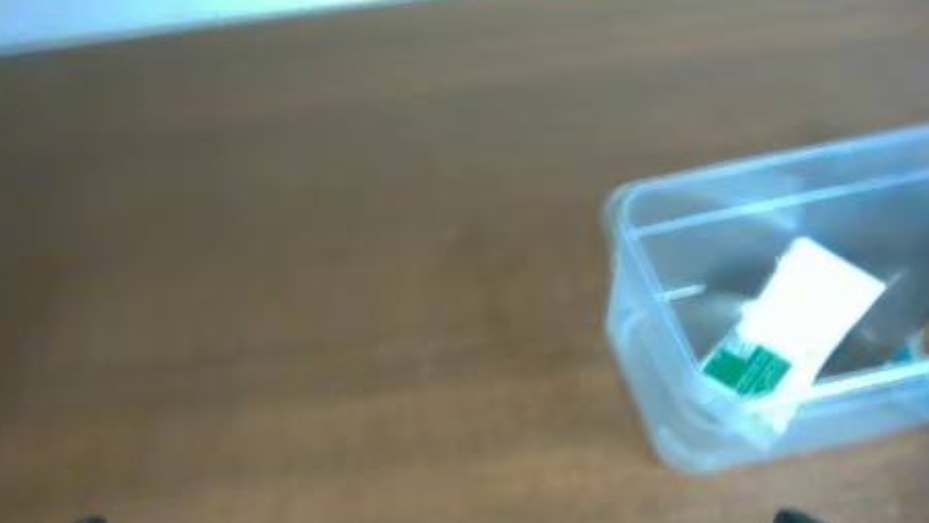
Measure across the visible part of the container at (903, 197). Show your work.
Actual size ≈ 15.4 cm
Opposite edges: (839, 143), (897, 430)
Size in the image = sqrt((897 - 839)^2 + (430 - 143)^2) = 293 px
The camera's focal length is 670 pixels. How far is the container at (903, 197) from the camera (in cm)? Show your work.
Distance = focal length * actual size / size in the image = 670 * 15.4 / 293 = 35.2 cm
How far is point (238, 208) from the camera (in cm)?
48.4
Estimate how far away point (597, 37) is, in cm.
58.1
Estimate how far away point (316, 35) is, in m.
0.61
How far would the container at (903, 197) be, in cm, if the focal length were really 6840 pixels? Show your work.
Distance = focal length * actual size / size in the image = 6840 * 15.4 / 293 = 359.5 cm
